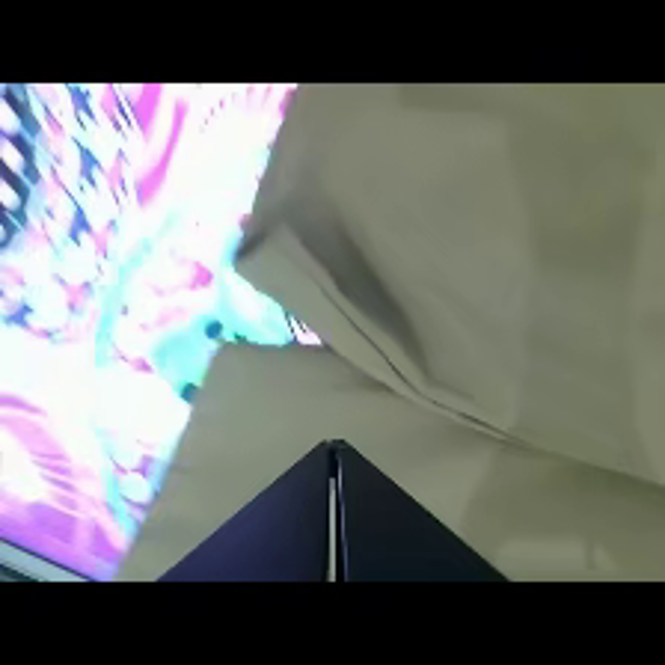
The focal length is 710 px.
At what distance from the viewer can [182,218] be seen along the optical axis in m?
0.369

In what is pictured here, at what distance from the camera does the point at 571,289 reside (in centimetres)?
34.3

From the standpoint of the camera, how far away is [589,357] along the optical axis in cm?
34.6

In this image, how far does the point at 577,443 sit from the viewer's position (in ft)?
1.149

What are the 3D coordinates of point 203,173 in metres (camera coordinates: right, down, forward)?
(-0.054, -0.087, 0.363)

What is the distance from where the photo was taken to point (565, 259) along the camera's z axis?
1.119ft

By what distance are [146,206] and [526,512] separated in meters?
0.249

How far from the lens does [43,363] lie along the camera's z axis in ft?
1.307

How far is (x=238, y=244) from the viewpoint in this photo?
36.6cm

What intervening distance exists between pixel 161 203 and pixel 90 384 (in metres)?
0.109

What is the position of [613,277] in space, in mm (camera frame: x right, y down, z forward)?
(144, -32, 339)

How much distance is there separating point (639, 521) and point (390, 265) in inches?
6.86

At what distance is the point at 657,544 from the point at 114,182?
32.8 cm

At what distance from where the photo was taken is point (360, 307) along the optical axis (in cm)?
35.9

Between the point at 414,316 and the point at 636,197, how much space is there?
0.382ft

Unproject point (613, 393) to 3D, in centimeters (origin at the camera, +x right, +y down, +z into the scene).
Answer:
(14.7, 2.4, 34.5)

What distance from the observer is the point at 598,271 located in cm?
34.0

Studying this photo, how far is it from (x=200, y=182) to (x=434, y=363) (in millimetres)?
150
